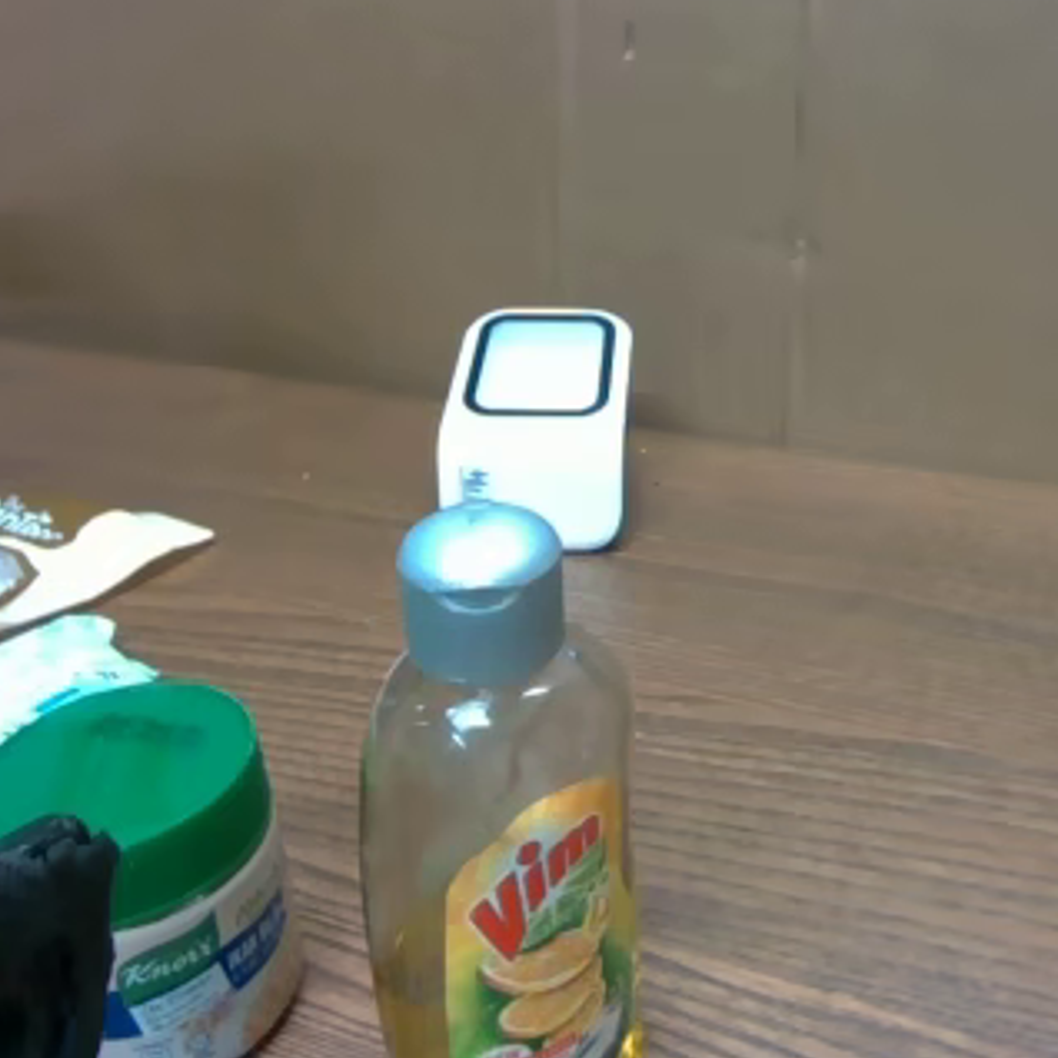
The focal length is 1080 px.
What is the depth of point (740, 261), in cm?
62.2
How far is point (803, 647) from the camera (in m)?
0.460
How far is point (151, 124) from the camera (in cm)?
73.4
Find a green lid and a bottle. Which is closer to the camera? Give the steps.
Green lid: at (138, 763), depth ≈ 26.2 cm
Bottle: at (500, 880), depth ≈ 21.1 cm
Compare the depths: 21.1 < 26.2
Answer: bottle
